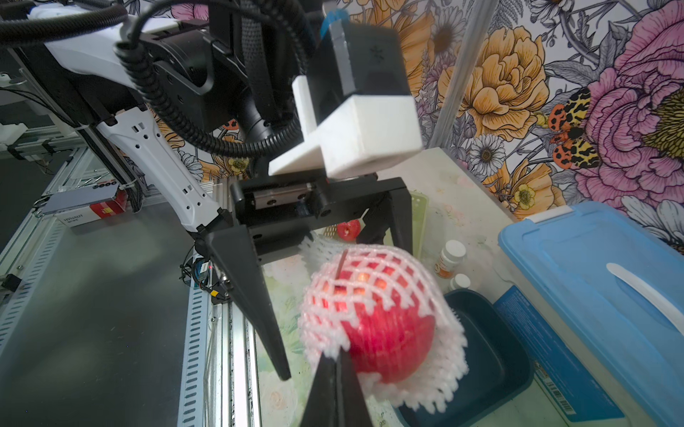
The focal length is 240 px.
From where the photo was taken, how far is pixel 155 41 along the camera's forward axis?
195mm

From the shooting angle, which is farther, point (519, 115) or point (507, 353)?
point (519, 115)

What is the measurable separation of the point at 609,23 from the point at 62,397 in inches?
45.63

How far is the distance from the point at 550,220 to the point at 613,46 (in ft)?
1.094

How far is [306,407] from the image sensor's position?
65 mm

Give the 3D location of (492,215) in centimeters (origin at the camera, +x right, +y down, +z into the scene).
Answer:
(44.0, -2.0, 67.2)

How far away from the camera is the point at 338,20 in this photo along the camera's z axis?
0.084m

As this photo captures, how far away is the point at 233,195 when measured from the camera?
0.481 ft

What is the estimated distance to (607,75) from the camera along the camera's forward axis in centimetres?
46.0

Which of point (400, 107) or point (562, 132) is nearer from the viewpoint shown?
point (400, 107)

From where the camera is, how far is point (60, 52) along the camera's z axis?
0.273 m

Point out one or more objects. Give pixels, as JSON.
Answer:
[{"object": "netted apple", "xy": [392, 333]}]

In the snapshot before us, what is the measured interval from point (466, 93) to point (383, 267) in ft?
2.848

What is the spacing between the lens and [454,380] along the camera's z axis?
0.099 m

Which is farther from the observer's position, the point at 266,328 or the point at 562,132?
the point at 562,132

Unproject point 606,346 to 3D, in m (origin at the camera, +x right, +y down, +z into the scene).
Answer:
(0.330, 0.139, 0.290)

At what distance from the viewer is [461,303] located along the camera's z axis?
1.584 ft

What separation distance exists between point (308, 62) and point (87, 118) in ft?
1.293
